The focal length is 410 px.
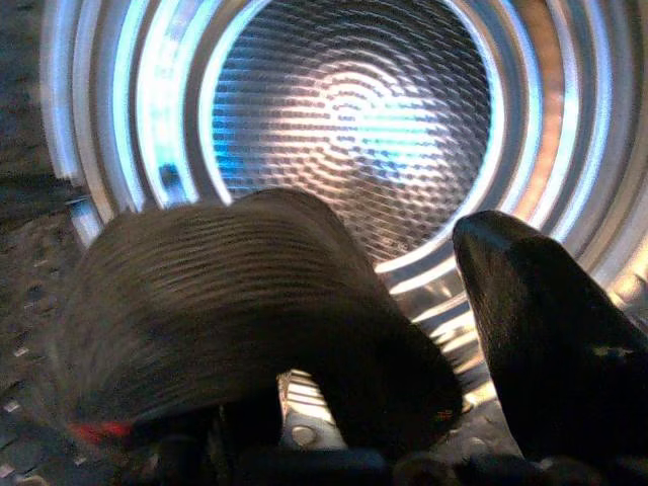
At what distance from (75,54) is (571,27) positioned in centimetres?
47.8

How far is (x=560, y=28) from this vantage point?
14.82 inches

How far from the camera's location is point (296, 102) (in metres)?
0.451

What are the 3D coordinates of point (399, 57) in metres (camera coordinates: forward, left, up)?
(0.422, -0.077, 0.187)

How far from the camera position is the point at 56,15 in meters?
0.393

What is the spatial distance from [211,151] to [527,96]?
34.1 cm

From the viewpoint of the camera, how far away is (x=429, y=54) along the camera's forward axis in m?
0.416

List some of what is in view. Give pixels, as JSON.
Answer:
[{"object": "dark ribbed garment", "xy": [223, 304]}]

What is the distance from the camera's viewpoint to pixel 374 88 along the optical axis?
0.434 meters

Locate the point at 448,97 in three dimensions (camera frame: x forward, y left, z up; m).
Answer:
(0.424, -0.128, 0.146)

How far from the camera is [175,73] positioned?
1.462ft

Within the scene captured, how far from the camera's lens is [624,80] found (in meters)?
0.372

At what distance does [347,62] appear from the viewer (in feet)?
1.426

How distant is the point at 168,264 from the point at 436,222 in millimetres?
415

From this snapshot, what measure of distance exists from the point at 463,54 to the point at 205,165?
30.1 cm
